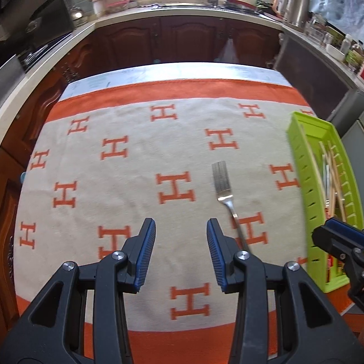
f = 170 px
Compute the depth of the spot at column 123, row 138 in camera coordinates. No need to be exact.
That's 0.27 m.
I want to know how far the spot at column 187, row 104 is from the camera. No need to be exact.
0.30 m from the camera.
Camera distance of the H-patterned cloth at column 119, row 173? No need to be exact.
That's 0.24 m.
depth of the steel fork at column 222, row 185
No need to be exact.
The camera is 0.23 m from the steel fork at column 222, row 185.
